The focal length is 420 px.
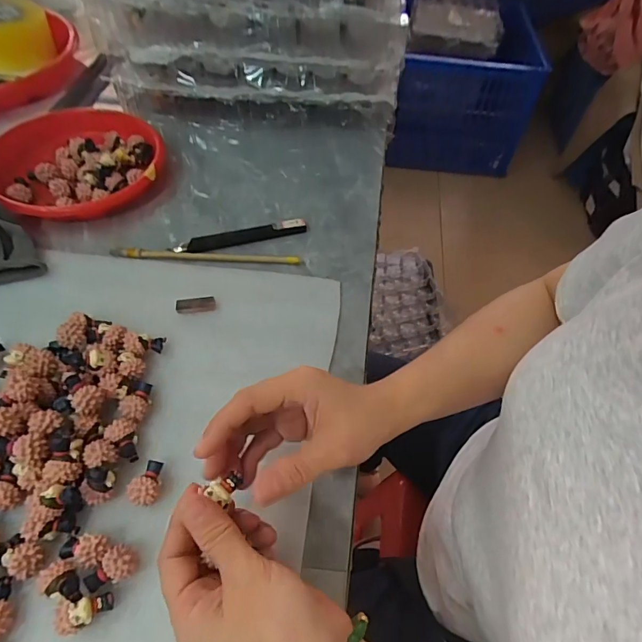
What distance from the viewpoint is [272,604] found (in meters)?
0.190

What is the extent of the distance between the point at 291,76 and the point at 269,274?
0.920 ft

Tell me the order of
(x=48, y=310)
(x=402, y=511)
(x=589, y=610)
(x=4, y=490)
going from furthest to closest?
(x=402, y=511), (x=48, y=310), (x=4, y=490), (x=589, y=610)

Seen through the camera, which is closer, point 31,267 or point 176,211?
point 31,267

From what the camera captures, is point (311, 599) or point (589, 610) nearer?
point (589, 610)

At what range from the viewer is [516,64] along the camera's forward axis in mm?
1603

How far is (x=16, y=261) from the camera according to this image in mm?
413

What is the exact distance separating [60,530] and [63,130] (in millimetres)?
479

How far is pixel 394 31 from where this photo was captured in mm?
504

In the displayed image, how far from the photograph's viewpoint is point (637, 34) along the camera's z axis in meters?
1.506

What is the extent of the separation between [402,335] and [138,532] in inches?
35.26

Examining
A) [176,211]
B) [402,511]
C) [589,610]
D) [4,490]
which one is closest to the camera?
[589,610]

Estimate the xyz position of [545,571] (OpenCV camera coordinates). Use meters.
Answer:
(0.106, 0.119, 0.184)

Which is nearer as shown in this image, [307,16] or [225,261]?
[225,261]

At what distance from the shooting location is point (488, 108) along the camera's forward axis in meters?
1.633

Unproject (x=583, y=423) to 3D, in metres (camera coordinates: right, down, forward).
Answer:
(0.132, 0.052, 0.200)

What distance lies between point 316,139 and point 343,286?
0.267 metres

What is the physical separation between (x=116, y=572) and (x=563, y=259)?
8.272 ft

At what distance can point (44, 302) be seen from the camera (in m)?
0.401

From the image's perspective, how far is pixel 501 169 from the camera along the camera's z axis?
75.98 inches

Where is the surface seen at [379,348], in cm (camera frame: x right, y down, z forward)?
(15.6, 7.6, 109.8)

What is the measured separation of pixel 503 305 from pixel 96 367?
1.063ft

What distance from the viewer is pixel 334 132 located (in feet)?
1.920
